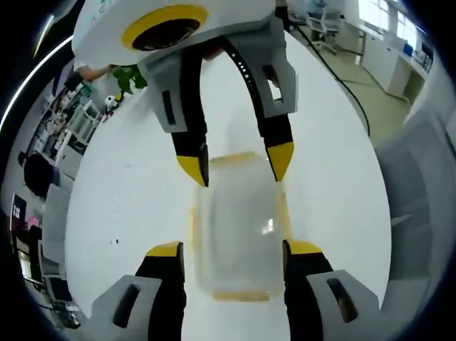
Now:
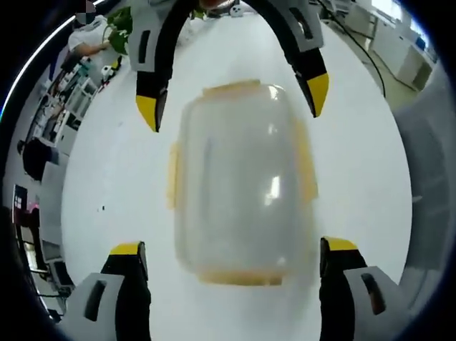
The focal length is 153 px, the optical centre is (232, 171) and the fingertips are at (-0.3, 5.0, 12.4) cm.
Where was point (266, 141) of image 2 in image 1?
[260, 195]
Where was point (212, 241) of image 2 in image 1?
[223, 271]
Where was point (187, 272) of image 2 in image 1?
[203, 293]
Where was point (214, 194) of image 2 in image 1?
[222, 239]
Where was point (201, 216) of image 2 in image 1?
[213, 254]
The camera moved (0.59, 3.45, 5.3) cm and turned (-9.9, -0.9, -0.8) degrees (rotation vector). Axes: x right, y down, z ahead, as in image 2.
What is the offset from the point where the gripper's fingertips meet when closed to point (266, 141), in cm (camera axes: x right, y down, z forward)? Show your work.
Same point in image 1: (260, 195)
Lens distortion: small
Without the rotation = (260, 195) rotated by (9.9, 0.9, 0.8) degrees = (262, 169)
Disparity in y = 169 - 141 = 28 px
Pixels from centre = 169 - 171 = -2 px
Depth = (focal length * move down - pixels from centre * move ahead) / disparity = (153 * 3.45 - (-2) * 5.3) / 28 = (527.85 - (-10.6)) / 28 = 538.45 / 28 = 19.2 cm
Right of the camera ~ 4.4 cm
Down from the camera ~ -4.0 cm
From the fingertips = (right, down, depth) - fingertips = (4.4, -4.0, 19.2) - (-0.3, 5.0, 12.4) = (4.7, -9.0, 6.8) cm
If I closed now, would that point be between the fingertips? no
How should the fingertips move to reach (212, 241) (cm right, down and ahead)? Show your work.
Same point in image 1: (223, 271)
Lens distortion: too large to triangulate
Estimated depth ~ 17.1 cm
Right of the camera ~ -2.4 cm
Down from the camera ~ 8.6 cm
From the fingertips = (right, down, depth) - fingertips = (-2.4, 8.6, 17.1) - (-0.3, 5.0, 12.4) = (-2.1, 3.6, 4.7) cm
If I closed now, would that point be between the fingertips? no
